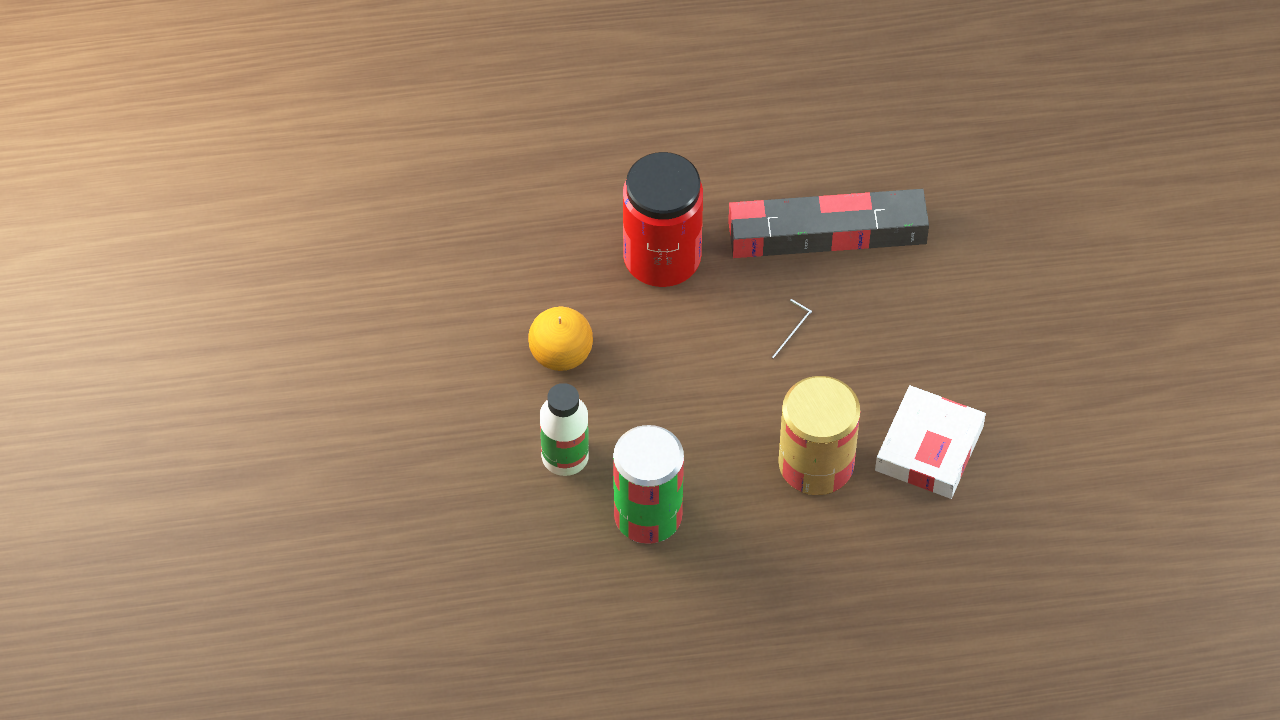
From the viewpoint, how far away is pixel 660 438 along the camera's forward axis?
10.610 ft

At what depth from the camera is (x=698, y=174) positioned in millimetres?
3374

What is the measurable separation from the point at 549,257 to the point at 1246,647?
2.618 feet

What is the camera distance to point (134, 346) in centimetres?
342.9

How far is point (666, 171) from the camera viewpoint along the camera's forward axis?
3374 millimetres

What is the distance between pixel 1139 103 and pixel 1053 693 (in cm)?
69.3

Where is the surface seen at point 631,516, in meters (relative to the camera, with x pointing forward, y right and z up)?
(3.271, -0.008, -0.149)

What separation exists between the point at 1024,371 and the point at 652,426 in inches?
16.22

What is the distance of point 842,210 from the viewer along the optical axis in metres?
3.47

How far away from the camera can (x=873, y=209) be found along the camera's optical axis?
3472 millimetres

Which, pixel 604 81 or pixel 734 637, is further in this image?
pixel 604 81

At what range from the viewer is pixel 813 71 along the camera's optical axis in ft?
11.83

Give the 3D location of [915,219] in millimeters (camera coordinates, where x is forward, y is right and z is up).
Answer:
(3466, 278, 142)

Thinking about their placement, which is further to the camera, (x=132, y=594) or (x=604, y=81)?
(x=604, y=81)

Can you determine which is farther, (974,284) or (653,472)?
(974,284)

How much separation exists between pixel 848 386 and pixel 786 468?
0.11 meters

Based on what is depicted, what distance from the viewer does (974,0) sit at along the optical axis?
11.990 feet
